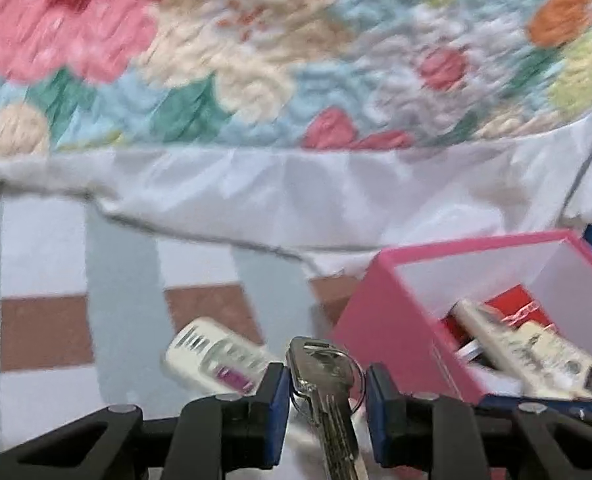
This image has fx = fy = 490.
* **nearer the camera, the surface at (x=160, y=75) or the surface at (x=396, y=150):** surface at (x=160, y=75)
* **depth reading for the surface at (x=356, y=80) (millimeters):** 383
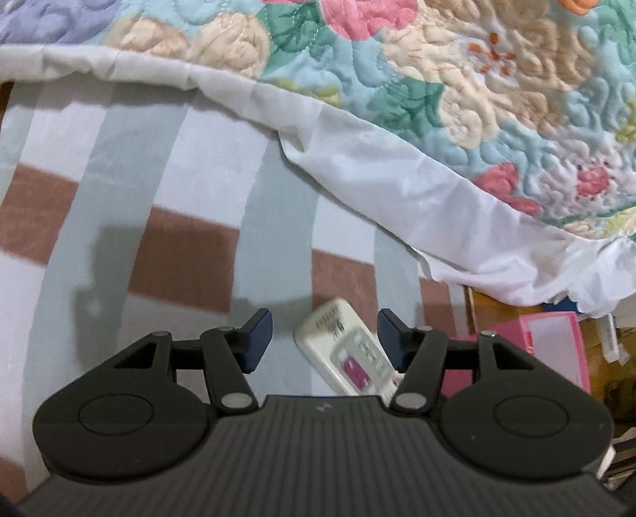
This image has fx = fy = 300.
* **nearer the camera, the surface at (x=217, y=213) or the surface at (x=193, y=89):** surface at (x=193, y=89)
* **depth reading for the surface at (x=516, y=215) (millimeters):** 276
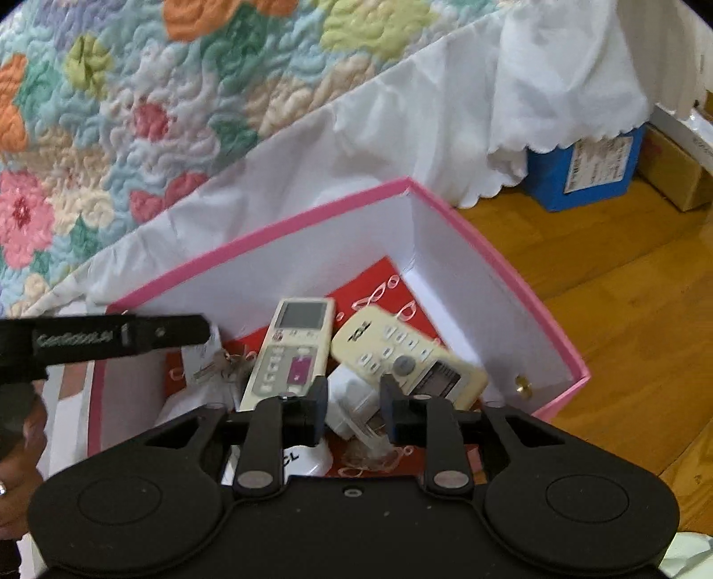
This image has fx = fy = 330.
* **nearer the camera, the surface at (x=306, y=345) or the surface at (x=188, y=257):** surface at (x=306, y=345)
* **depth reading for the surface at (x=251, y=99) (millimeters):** 244
